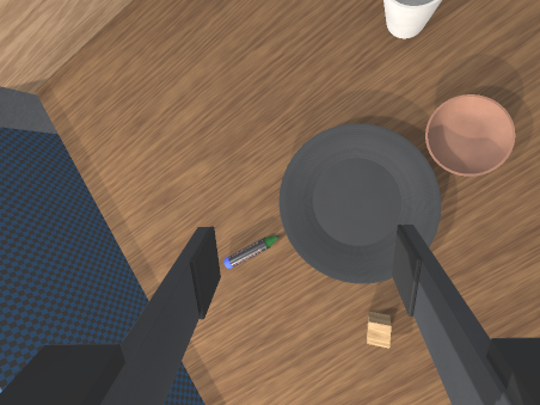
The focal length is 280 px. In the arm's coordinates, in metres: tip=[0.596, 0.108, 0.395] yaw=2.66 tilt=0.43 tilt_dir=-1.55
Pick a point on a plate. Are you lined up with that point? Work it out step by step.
Plate: pixel (356, 200)
Where the gripper would land: (351, 194)
Offset right in the picture ≈ 0.007 m
Offset up in the picture ≈ -0.007 m
Picture right, in the arm's axes = (cos(yaw), sin(yaw)) = (cos(2.66), sin(2.66)) = (-0.886, 0.463)
Picture up, in the arm's axes = (-sin(yaw), cos(yaw)) = (-0.463, -0.886)
Move = offset right × picture right + offset up × picture up = 0.007 × (-0.886, 0.463) + (-0.007) × (-0.463, -0.886) = (-0.003, 0.009) m
Target = tip + move = (0.596, 0.108) + (-0.003, 0.009) = (0.593, 0.117) m
Length of the move = √((-0.003)² + 0.009²) = 0.009 m
Lined up (within 0.02 m)? 0.009 < 0.02, so yes
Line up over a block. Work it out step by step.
Block: pixel (379, 330)
Where the gripper would land: (351, 194)
Offset right in the picture ≈ 0.035 m
Offset up in the picture ≈ -0.177 m
Picture right, in the arm's axes = (cos(yaw), sin(yaw)) = (cos(2.66), sin(2.66)) = (-0.886, 0.463)
Picture up, in the arm's axes = (-sin(yaw), cos(yaw)) = (-0.463, -0.886)
Move = offset right × picture right + offset up × picture up = 0.035 × (-0.886, 0.463) + (-0.177) × (-0.463, -0.886) = (0.051, 0.173) m
Target = tip + move = (0.596, 0.108) + (0.051, 0.173) = (0.647, 0.281) m
Length of the move = √(0.051² + 0.173²) = 0.180 m
Lined up before the move (within 0.02 m)? 0.180 ≥ 0.02, so no
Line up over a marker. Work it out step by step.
Marker: pixel (250, 251)
Where the gripper would land: (351, 194)
Offset right in the picture ≈ -0.151 m
Offset up in the picture ≈ -0.085 m
Picture right, in the arm's axes = (cos(yaw), sin(yaw)) = (cos(2.66), sin(2.66)) = (-0.886, 0.463)
Picture up, in the arm's axes = (-sin(yaw), cos(yaw)) = (-0.463, -0.886)
Move = offset right × picture right + offset up × picture up = -0.151 × (-0.886, 0.463) + (-0.085) × (-0.463, -0.886) = (0.173, 0.005) m
Target = tip + move = (0.596, 0.108) + (0.173, 0.005) = (0.769, 0.113) m
Length of the move = √(0.173² + 0.005²) = 0.173 m
Lined up before the move (within 0.02 m)? 0.173 ≥ 0.02, so no
